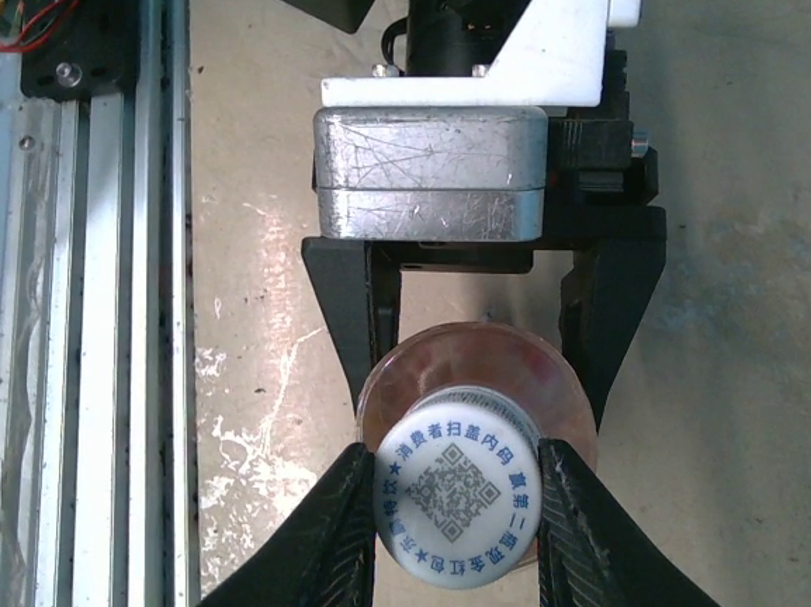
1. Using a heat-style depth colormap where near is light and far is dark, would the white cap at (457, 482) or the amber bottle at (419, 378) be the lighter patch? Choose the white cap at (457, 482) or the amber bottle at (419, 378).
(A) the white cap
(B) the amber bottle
A
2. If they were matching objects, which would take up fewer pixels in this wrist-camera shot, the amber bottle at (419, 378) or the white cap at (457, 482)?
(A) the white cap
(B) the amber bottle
B
